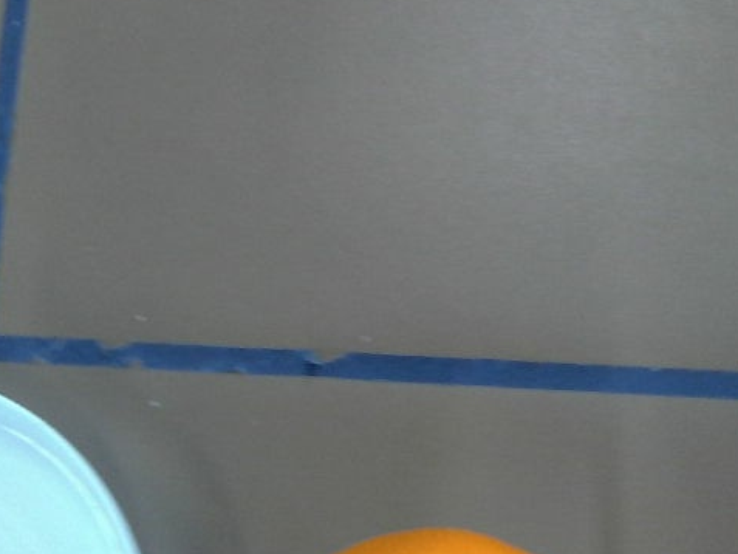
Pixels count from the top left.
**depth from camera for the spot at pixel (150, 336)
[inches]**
About 10.6 inches.

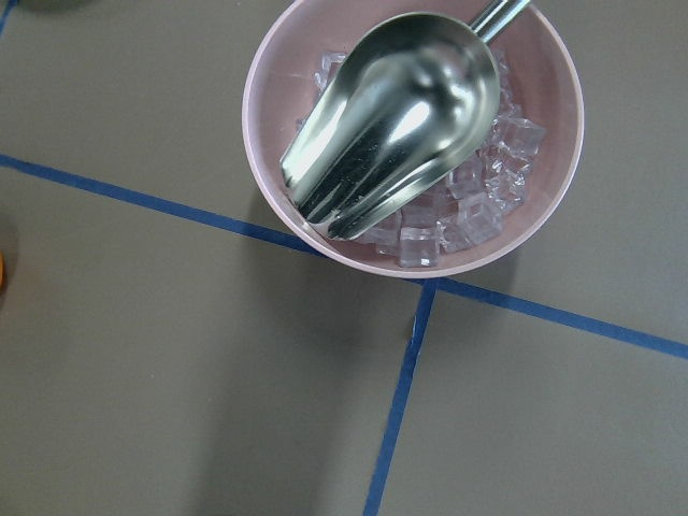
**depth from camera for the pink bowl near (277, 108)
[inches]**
About 13.0 inches.

